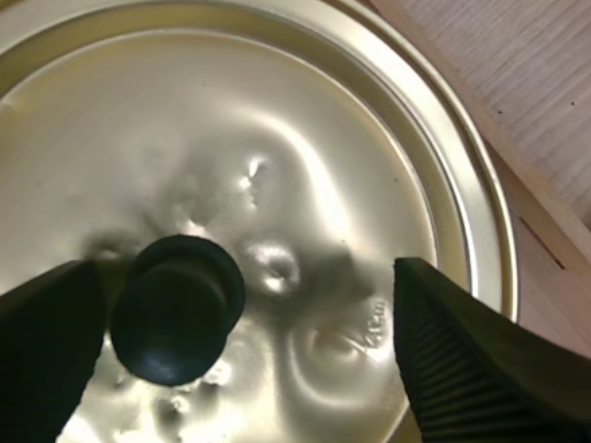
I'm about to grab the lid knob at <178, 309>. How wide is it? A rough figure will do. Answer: 2 centimeters
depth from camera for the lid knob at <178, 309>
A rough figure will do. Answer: 10 centimeters
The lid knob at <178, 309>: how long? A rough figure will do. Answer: 3 centimeters
